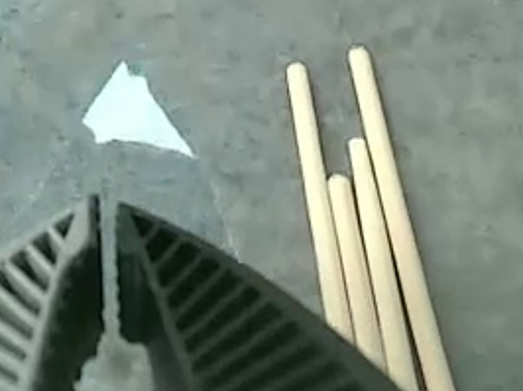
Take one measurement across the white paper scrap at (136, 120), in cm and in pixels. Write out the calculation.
True size ≈ 1.9 cm
Endpoints: (104, 142), (160, 106)
Apparent size = √((160 - 104)² + (142 - 106)²) = 67 px
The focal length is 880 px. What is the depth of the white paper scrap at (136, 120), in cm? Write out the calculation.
Depth = focal length · true size / apparent size = 880 · 1.9 / 67 = 25.0 cm
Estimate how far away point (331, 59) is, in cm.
24.9
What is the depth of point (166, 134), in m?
0.25
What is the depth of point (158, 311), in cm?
10.9
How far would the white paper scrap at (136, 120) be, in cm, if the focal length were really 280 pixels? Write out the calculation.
Depth = focal length · true size / apparent size = 280 · 1.9 / 67 = 7.9 cm
